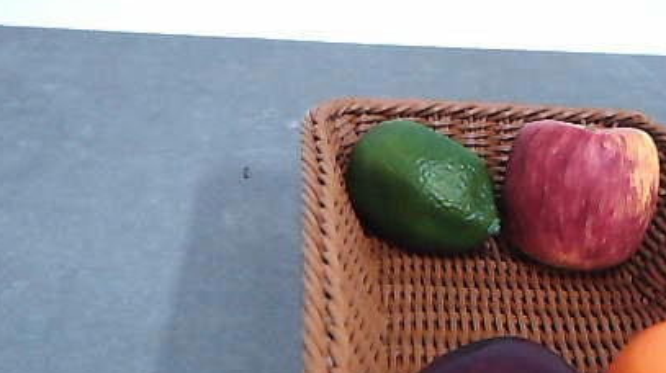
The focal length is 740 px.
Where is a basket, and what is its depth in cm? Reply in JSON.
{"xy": [387, 310], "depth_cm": 33.6}
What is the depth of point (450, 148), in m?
0.360
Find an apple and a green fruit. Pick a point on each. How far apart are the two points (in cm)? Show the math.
Apple: at (580, 195), depth ≈ 33.0 cm
Green fruit: at (419, 187), depth ≈ 34.8 cm
Offset in the image plane ≈ 7.0 cm
Depth offset = 34.8 - 33.0 = 1.8 cm
Distance = √(offset in the image plane² + depth offset²) = √(7.0² + 1.8²) = 7.2 cm
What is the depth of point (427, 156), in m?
0.353
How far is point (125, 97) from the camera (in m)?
0.555
